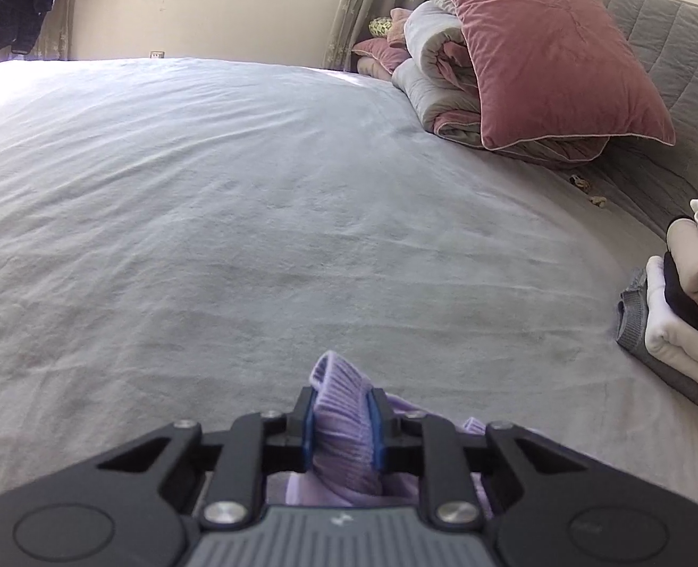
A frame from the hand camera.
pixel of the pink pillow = (x=552, y=45)
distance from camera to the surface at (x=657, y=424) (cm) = 28
